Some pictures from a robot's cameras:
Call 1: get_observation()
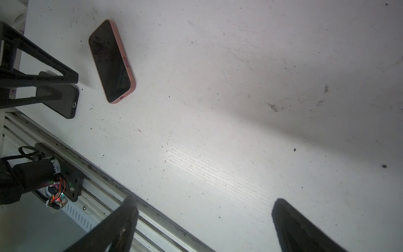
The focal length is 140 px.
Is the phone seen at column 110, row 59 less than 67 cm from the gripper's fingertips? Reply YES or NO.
YES
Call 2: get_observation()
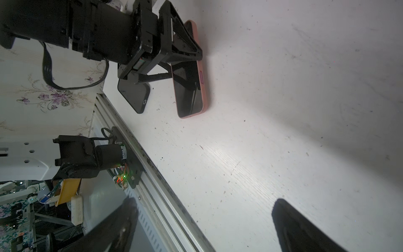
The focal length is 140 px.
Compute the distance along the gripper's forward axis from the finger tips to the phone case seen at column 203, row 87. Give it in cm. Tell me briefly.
That'd be 17.8 cm.
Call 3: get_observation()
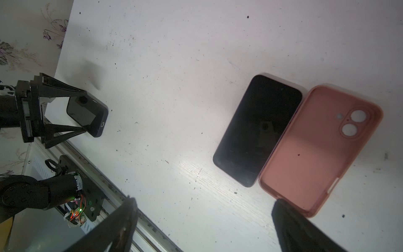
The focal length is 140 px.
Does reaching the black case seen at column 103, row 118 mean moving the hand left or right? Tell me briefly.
Left.
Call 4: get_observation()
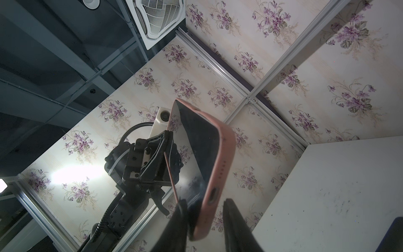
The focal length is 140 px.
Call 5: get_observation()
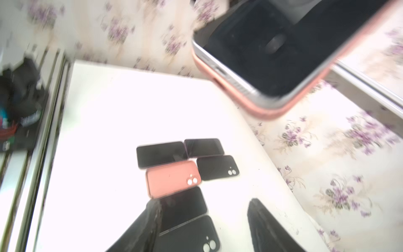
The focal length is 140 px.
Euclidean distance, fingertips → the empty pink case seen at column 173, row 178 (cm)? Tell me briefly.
About 33.3 cm.
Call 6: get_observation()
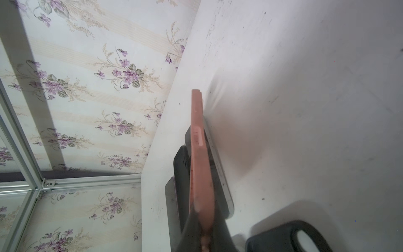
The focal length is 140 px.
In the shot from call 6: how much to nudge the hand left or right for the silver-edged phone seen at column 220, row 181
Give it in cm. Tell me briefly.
My estimate is 2.2 cm right.
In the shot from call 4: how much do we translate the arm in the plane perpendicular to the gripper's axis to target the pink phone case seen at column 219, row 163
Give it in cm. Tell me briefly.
Approximately 0.9 cm right and 3.7 cm up.
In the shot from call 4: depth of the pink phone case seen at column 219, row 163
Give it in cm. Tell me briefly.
7.5 cm, roughly.
